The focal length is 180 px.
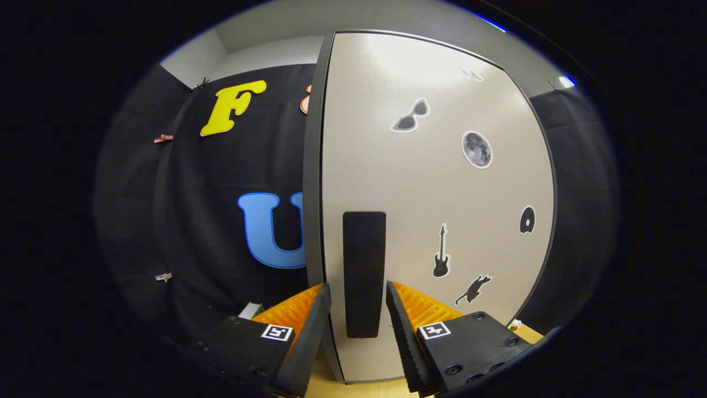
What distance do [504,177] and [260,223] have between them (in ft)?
2.108

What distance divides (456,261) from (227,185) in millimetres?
689

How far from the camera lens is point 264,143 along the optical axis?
54.1 cm

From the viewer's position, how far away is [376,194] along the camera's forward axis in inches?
5.87

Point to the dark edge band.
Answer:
(315,166)

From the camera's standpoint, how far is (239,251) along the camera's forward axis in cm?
53.8

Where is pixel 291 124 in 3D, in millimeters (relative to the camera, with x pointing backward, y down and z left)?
(-553, -332, 238)

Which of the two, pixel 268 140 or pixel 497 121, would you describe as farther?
pixel 268 140

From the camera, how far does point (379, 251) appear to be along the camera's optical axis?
145 millimetres

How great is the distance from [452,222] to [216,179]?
71.8 centimetres

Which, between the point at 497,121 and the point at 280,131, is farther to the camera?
the point at 280,131

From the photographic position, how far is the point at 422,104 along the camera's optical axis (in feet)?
0.479

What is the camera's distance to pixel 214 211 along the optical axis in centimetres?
51.4

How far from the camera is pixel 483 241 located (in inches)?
6.00

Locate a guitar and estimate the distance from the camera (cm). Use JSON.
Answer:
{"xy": [441, 252], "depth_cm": 15.2}

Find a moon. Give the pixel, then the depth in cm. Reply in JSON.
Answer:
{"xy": [476, 150], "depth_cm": 14.7}

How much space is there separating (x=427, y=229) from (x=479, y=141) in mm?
120

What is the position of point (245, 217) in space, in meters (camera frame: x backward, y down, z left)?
(-0.541, 0.045, 0.390)

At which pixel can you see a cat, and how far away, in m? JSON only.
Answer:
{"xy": [473, 289], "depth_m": 0.154}

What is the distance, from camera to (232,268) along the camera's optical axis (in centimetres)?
52.9
